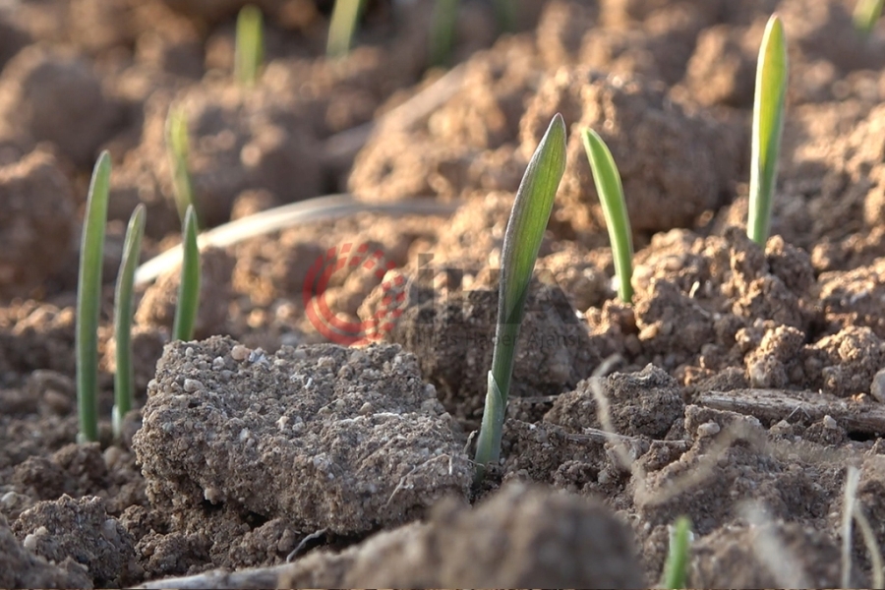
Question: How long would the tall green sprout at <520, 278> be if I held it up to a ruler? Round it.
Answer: 5cm

